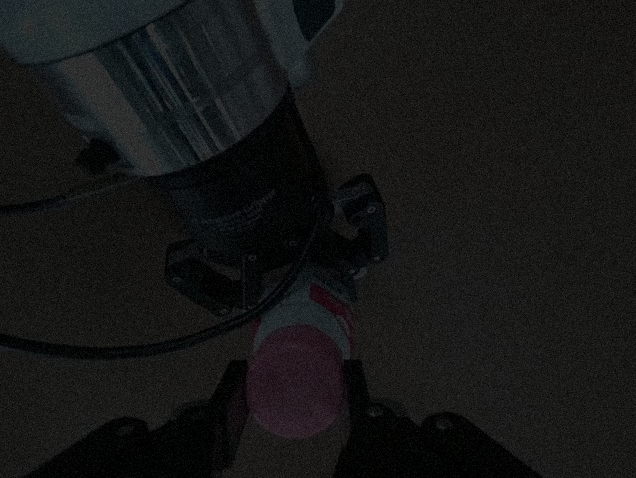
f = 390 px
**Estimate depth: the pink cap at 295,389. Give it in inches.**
About 5.8 inches

